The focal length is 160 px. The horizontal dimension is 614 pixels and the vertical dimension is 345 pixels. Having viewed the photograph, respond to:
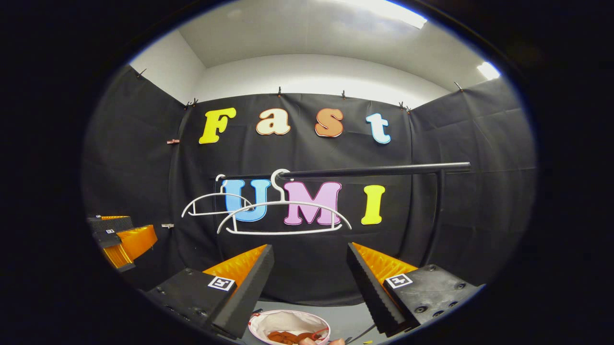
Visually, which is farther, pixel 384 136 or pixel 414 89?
pixel 414 89

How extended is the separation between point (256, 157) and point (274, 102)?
502mm

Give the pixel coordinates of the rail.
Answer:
[374, 169]

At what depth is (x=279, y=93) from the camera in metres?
1.03

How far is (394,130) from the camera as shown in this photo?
1064 mm

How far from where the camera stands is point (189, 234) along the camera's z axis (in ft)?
2.61

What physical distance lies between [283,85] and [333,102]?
1.610 ft

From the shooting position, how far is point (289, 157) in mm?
950

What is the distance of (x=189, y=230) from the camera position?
79.7cm

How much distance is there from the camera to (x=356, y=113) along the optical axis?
1.06 metres

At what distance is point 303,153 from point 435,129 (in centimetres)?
111.1

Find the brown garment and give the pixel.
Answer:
(288,337)

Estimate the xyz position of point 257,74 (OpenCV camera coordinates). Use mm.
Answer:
(-496, -1113, 1114)

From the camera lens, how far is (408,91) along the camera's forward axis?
133.8 centimetres

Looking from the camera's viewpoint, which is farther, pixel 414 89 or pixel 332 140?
pixel 414 89

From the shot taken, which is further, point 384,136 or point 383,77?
point 383,77

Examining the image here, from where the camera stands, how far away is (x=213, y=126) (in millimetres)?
915

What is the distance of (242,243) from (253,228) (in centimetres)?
18.2

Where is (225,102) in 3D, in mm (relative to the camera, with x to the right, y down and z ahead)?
(-660, -665, 959)
